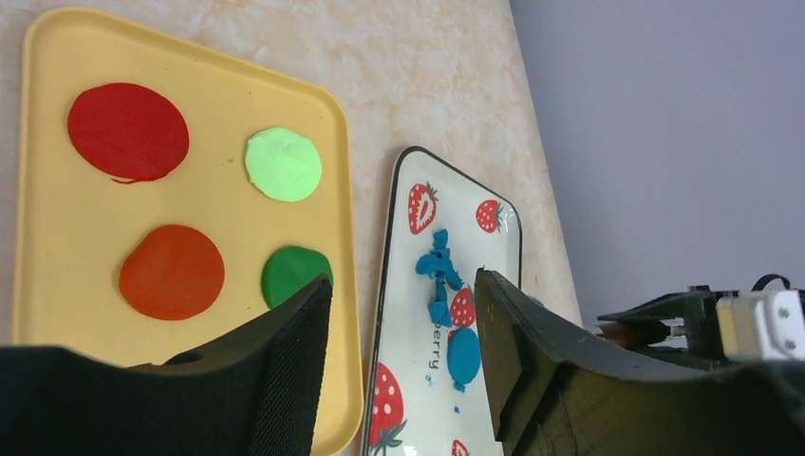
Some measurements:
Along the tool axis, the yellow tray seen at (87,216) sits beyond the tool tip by 7 cm.
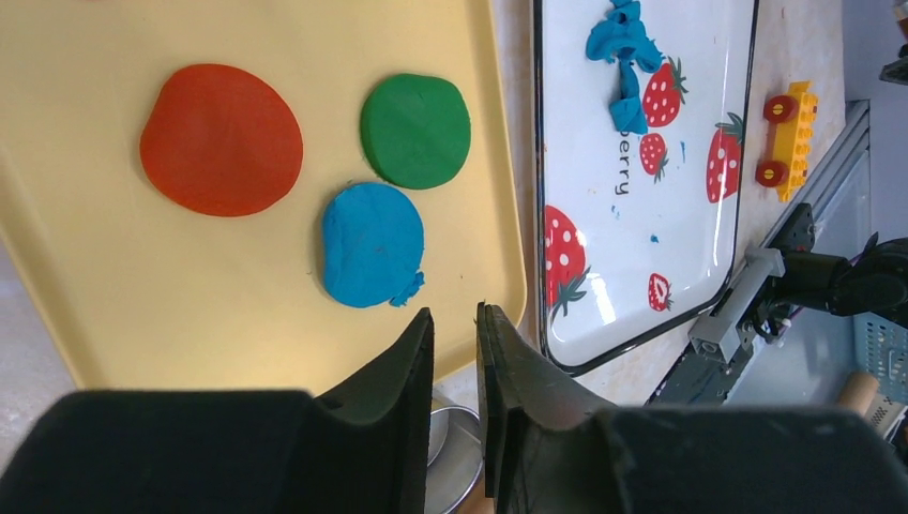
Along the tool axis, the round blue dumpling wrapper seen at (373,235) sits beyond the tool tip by 8 cm.
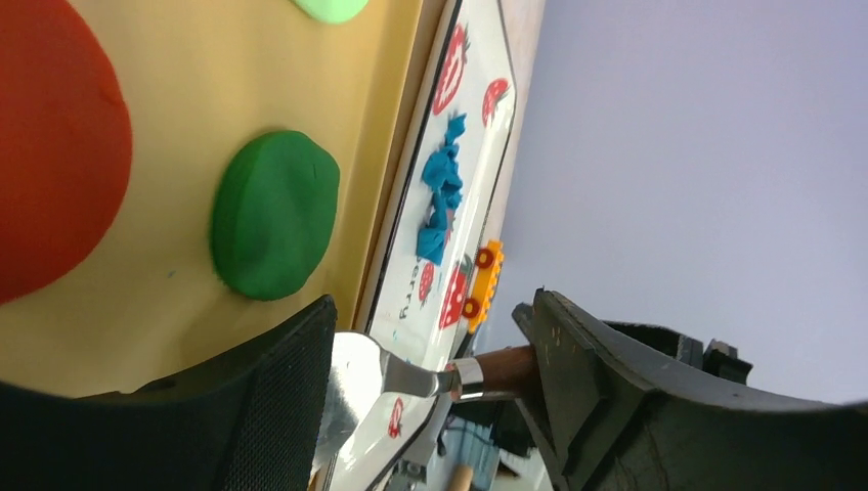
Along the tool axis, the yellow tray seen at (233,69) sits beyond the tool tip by 3 cm.
